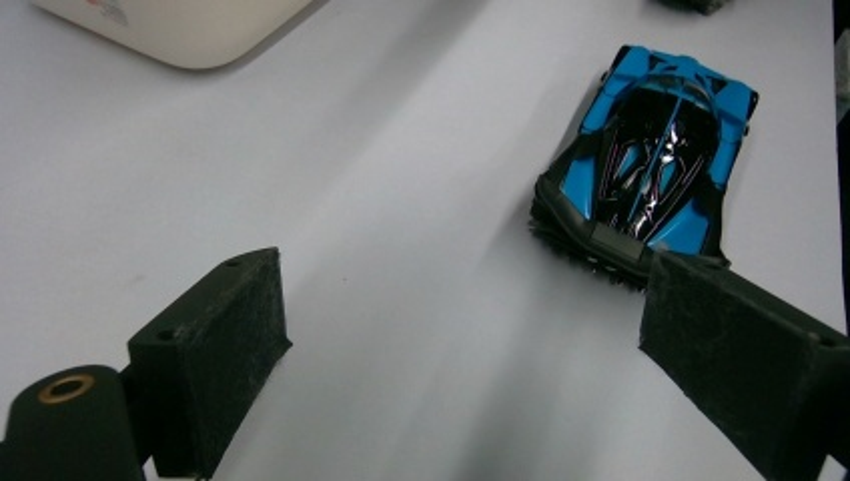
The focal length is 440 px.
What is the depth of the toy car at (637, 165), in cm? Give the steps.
Actual span: about 6.3 cm
Edges: (564, 152), (726, 182)
Span in the image = sqrt((726 - 564)^2 + (182 - 152)^2) = 165 px
Distance from the camera = focal length * actual span / span in the image = 440 * 6.3 / 165 = 16.8 cm
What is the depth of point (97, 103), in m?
0.222
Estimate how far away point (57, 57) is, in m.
0.239
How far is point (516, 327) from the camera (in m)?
0.164
